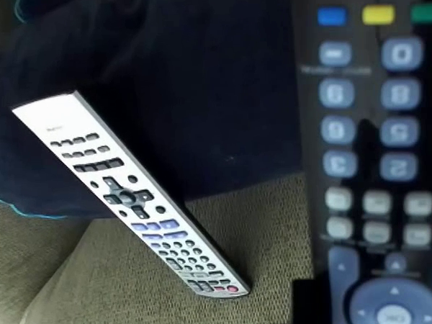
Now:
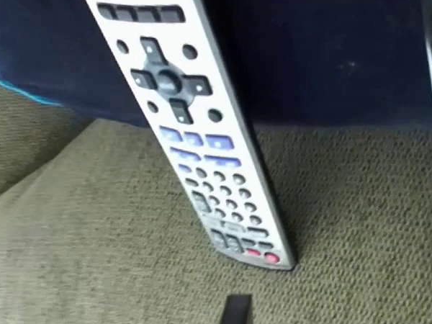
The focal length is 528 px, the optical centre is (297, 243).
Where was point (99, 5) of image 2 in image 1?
[74, 166]
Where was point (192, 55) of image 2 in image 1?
[134, 180]
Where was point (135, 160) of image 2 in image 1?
[128, 238]
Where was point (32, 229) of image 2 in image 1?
[69, 309]
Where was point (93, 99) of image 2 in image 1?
[87, 210]
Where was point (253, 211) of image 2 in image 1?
[207, 261]
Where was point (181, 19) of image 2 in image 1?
[121, 164]
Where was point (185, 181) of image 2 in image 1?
[159, 253]
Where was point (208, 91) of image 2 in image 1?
[151, 197]
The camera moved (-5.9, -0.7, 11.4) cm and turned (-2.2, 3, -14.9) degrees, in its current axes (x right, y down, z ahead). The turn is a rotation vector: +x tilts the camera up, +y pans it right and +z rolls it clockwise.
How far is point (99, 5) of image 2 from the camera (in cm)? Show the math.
Match in image 1: (74, 166)
Lens distortion: small
Without the rotation = (74, 166) rotated by (2.2, -3, 14.9) degrees = (70, 83)
Disparity in y = 83 - 5 = 78 px
Pixels from centre = 83 - 243 = -160 px
Depth = (focal length · move down - pixels from centre · move ahead) / disparity = (528 · (-0.7) - (-160) · 11.4) / 78 = (-369.6 - (-1824)) / 78 = 1454.4 / 78 = 18.6 cm
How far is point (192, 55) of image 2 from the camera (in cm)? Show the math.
Match in image 1: (134, 180)
Lens distortion: small
Without the rotation = (134, 180) rotated by (2.2, -3, 14.9) degrees = (127, 114)
Disparity in x = 127 - 192 = -65 px
Pixels from centre = 127 - 297 = -170 px
Depth = (focal length · move right - pixels from centre · move ahead) / disparity = (528 · (-5.9) - (-170) · 11.4) / (-65) = (-3115.2 - (-1938)) / (-65) = -1177.2 / (-65) = 18.1 cm
